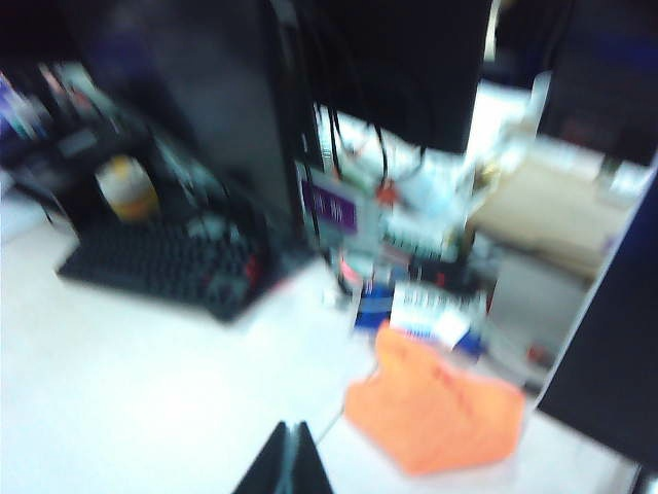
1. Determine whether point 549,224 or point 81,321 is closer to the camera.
Point 549,224
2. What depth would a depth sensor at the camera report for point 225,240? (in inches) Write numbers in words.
Thirty-two inches
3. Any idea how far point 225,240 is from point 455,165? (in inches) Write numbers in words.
Seventeen inches
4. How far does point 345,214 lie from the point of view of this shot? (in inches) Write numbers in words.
Twenty-nine inches
